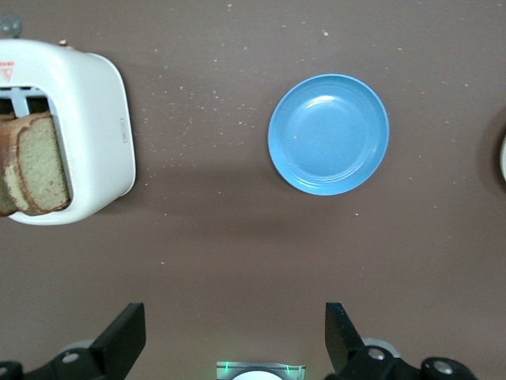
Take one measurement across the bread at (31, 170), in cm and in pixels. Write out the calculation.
Actual span ≈ 10.3 cm
Edge pixels: (20, 118), (41, 214)
Apparent span = sqrt((41 - 20)^2 + (214 - 118)^2) = 98 px
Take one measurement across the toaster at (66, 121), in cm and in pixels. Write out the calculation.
Actual span ≈ 21.3 cm
Edge pixels: (60, 46), (75, 221)
Apparent span = sqrt((75 - 60)^2 + (221 - 46)^2) = 176 px
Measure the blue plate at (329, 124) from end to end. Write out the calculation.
Actual span ≈ 19.6 cm
Edge pixels: (328, 74), (328, 195)
Apparent span = 195 - 74 = 121 px
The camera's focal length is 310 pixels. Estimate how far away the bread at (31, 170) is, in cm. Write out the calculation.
Depth = focal length * actual span / apparent span = 310 * 10.3 / 98 = 32.6 cm
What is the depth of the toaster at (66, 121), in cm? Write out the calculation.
Depth = focal length * actual span / apparent span = 310 * 21.3 / 176 = 37.5 cm
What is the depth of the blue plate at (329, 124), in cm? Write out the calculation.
Depth = focal length * actual span / apparent span = 310 * 19.6 / 121 = 50.2 cm
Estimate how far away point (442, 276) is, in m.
0.605
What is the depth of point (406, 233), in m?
0.577
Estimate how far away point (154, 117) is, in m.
0.511
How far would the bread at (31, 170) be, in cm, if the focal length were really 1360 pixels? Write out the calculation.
Depth = focal length * actual span / apparent span = 1360 * 10.3 / 98 = 142.9 cm
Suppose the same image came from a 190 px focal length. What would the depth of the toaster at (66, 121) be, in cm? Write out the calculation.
Depth = focal length * actual span / apparent span = 190 * 21.3 / 176 = 23.0 cm
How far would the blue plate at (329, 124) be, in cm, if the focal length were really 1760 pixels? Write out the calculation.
Depth = focal length * actual span / apparent span = 1760 * 19.6 / 121 = 285.1 cm
